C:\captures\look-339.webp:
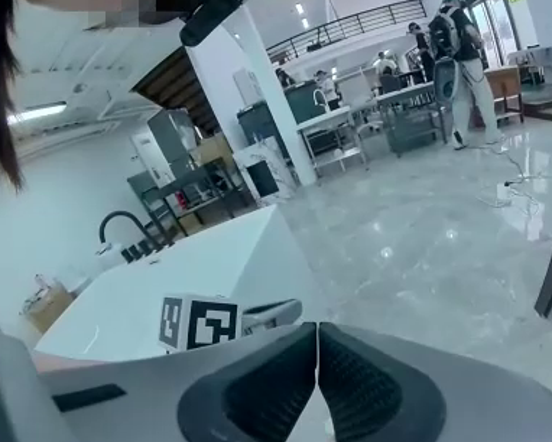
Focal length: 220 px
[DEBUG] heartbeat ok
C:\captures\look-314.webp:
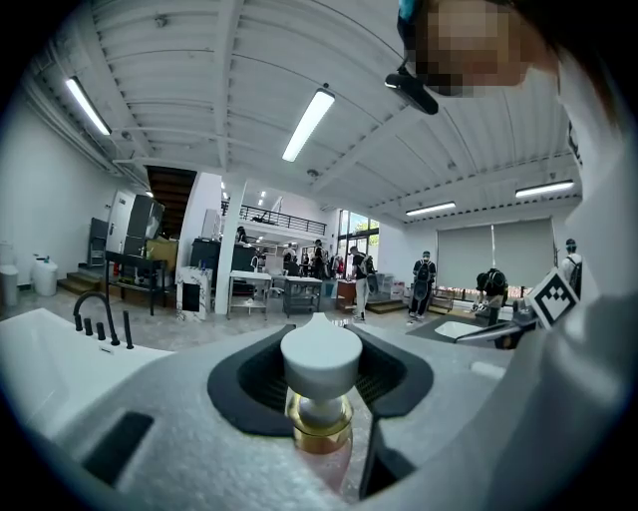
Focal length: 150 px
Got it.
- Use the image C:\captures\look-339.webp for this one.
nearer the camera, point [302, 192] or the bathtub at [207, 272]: the bathtub at [207, 272]
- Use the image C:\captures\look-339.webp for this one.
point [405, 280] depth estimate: 897 millimetres
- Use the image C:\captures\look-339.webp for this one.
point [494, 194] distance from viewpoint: 989 millimetres
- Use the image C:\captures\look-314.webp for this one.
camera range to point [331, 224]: 5874 millimetres
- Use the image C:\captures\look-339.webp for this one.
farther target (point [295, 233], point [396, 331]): point [295, 233]
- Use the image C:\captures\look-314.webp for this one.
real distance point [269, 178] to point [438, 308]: 5523 millimetres
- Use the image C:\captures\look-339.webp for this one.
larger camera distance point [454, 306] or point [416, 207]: point [416, 207]
